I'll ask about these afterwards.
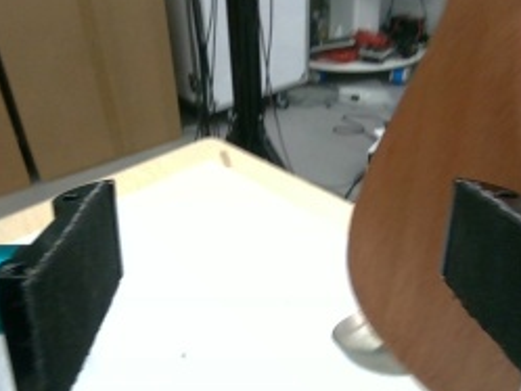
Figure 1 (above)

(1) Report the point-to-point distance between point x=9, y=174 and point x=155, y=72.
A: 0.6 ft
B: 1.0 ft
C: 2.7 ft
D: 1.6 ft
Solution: C: 2.7 ft
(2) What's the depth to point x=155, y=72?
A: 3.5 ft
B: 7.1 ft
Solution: B: 7.1 ft
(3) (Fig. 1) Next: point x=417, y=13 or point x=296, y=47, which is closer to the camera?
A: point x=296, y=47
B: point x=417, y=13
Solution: A: point x=296, y=47
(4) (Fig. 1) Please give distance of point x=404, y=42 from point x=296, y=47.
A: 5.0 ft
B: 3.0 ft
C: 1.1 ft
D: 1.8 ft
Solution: B: 3.0 ft
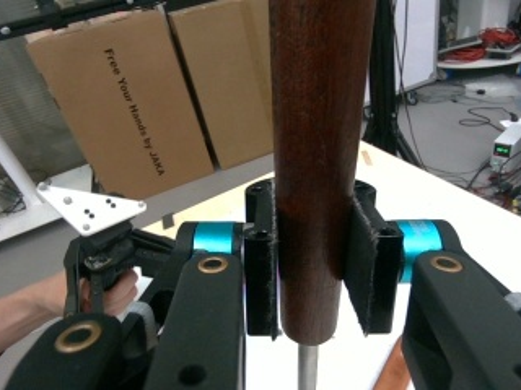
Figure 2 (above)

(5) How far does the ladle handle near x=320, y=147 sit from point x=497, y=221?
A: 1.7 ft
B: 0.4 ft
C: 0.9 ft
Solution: A: 1.7 ft
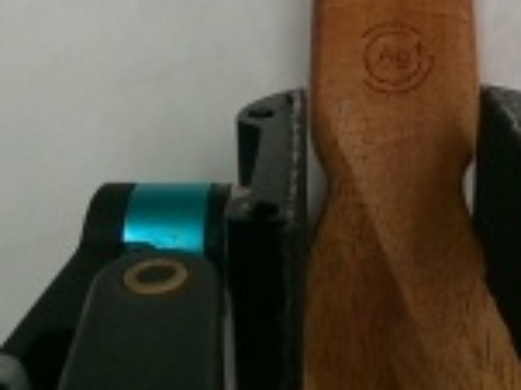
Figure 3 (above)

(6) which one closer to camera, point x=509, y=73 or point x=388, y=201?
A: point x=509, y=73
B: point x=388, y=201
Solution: B: point x=388, y=201
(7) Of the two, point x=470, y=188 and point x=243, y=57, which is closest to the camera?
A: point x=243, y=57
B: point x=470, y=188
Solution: B: point x=470, y=188
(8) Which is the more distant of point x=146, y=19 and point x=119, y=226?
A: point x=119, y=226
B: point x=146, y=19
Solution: B: point x=146, y=19
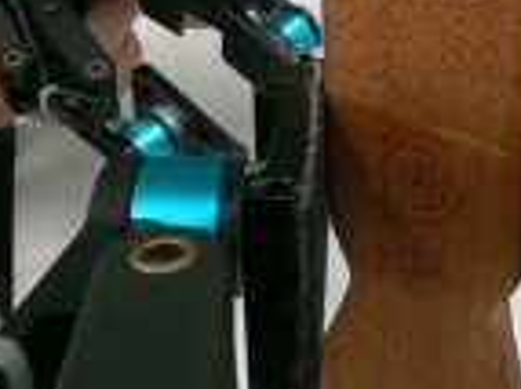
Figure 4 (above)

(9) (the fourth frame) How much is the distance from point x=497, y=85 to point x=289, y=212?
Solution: 0.1 ft.
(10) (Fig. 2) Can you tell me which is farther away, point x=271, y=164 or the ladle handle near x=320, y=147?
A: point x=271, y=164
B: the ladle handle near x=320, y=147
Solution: A: point x=271, y=164
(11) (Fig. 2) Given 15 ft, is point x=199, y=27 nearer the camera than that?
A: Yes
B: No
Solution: A: Yes
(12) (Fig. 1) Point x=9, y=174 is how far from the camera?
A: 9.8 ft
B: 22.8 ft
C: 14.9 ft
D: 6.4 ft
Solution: D: 6.4 ft
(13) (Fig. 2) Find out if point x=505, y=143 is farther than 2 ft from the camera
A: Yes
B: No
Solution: A: Yes
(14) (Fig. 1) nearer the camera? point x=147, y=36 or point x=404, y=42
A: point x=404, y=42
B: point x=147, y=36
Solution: B: point x=147, y=36
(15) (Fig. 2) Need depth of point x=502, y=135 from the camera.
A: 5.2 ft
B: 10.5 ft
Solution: A: 5.2 ft
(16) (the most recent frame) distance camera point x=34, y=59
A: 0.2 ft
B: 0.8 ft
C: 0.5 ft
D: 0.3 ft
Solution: B: 0.8 ft
